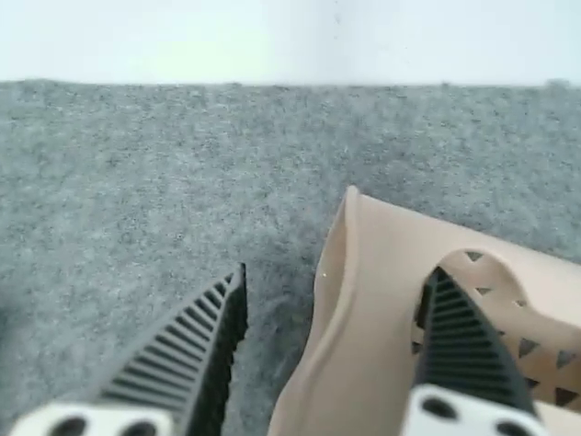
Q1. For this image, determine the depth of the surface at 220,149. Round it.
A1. 21 cm.

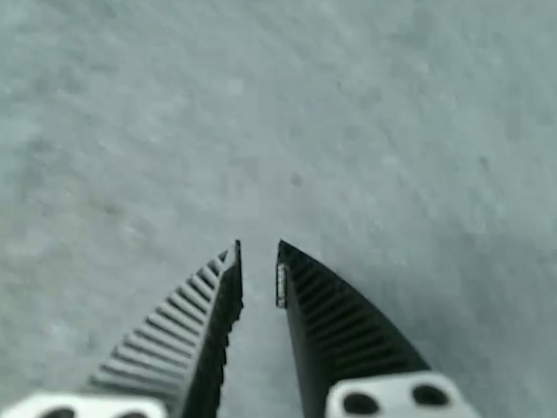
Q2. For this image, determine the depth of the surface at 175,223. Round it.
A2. 19 cm.

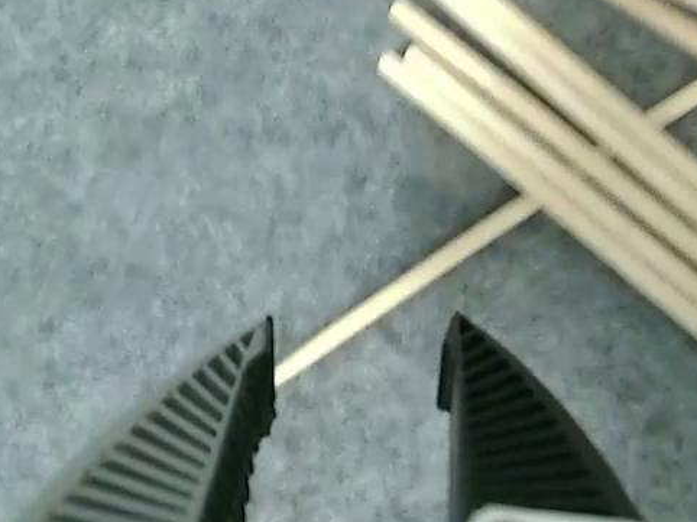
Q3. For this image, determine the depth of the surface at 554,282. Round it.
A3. 18 cm.

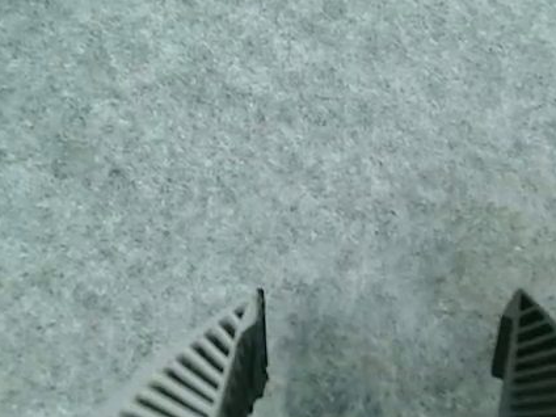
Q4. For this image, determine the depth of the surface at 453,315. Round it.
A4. 18 cm.

